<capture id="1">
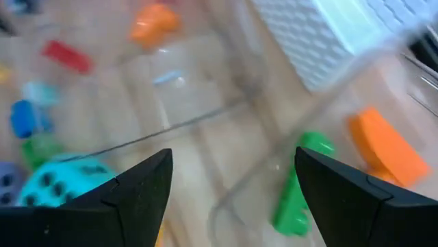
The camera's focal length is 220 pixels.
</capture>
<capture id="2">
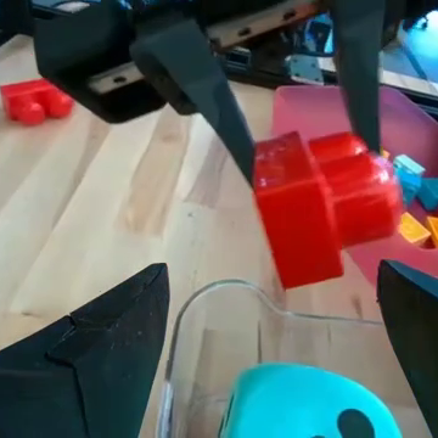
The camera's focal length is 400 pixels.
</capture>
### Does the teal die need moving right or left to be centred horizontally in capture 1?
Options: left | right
right

